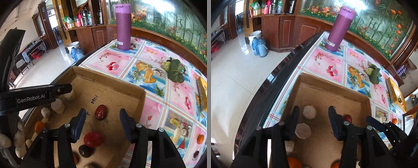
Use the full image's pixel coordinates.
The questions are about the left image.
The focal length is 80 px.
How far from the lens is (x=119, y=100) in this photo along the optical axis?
174mm

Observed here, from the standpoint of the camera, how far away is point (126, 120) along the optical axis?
8.4 cm

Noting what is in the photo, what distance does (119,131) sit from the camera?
13.5 cm

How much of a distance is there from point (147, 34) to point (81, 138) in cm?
121.0

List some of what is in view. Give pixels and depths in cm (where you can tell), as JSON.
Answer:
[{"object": "dark red date", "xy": [100, 112], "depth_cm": 14.8}, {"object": "small orange", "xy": [39, 126], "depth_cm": 12.1}, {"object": "green leafy vegetable", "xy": [174, 69]}, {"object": "red cherry tomato", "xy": [92, 139], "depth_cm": 10.8}, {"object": "dark fruit", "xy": [196, 154]}, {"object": "shallow cardboard box", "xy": [107, 81], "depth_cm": 18.4}]

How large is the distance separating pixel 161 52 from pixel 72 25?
1.755 meters

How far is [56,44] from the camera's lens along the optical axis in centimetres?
271.0

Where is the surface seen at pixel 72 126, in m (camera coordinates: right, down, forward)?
(-0.032, 0.039, 0.073)

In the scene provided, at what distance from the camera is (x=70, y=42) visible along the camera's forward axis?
162.1cm

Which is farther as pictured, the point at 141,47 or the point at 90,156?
the point at 141,47

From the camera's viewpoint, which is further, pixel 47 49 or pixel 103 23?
pixel 47 49

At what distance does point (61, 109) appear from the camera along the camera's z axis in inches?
6.35

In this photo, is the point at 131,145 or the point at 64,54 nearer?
the point at 131,145

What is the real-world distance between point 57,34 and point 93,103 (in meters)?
4.479

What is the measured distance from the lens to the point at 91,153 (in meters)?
0.109

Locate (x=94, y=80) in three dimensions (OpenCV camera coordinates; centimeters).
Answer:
(-2.1, -2.3, 20.9)

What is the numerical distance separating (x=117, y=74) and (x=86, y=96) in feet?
0.360

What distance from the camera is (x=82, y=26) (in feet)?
3.602
